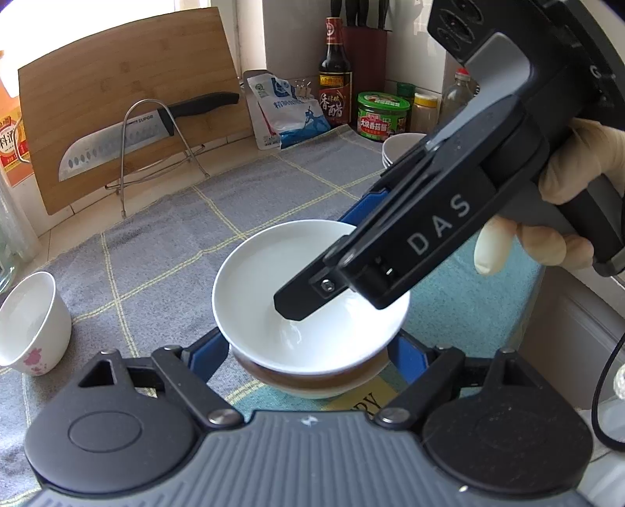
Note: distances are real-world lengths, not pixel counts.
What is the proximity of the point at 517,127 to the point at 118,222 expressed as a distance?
437 millimetres

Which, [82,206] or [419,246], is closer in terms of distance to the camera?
[419,246]

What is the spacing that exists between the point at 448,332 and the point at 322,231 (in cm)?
13.9

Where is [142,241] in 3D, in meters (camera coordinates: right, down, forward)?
(-0.203, -0.023, 0.315)

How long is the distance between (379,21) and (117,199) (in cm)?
62.5

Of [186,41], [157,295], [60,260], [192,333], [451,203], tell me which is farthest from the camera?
[186,41]

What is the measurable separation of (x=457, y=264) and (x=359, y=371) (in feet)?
0.677

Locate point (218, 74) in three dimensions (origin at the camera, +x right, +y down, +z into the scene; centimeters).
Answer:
(-14.6, -30.3, 38.7)

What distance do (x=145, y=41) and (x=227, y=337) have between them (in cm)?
46.5

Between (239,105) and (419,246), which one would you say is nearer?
(419,246)

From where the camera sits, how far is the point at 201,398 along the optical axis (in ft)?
0.213

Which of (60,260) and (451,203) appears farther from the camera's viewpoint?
(60,260)

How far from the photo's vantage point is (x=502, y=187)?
66 millimetres

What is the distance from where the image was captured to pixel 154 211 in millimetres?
361

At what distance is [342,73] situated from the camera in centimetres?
47.2

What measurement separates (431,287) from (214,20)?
20.57 inches

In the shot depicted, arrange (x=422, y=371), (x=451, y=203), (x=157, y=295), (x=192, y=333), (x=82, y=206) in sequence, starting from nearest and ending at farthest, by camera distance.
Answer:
(x=451, y=203), (x=422, y=371), (x=192, y=333), (x=157, y=295), (x=82, y=206)

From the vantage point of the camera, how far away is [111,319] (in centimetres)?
23.4

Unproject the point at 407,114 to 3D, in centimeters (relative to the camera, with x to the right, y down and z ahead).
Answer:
(19.3, -28.6, 49.5)

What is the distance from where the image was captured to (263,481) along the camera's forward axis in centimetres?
3.9

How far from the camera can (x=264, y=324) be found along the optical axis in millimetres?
169

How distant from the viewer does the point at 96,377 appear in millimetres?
71

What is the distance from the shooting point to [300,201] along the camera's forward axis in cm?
36.5
